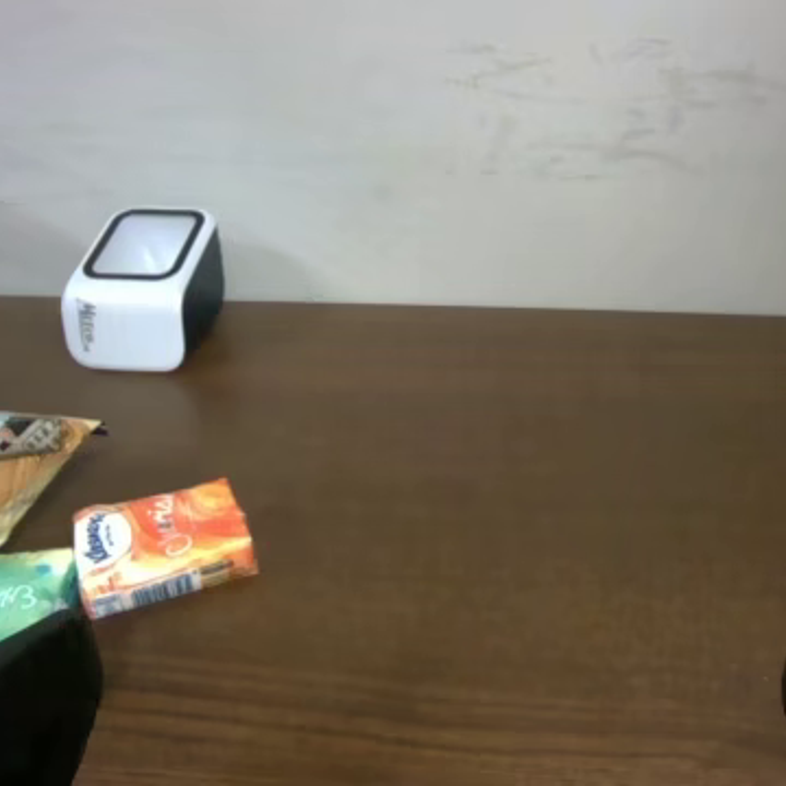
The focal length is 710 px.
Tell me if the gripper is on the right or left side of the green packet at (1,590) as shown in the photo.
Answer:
right
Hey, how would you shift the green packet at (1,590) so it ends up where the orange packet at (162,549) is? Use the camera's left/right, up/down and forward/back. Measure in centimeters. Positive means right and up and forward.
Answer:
(5.6, 1.1, 2.9)
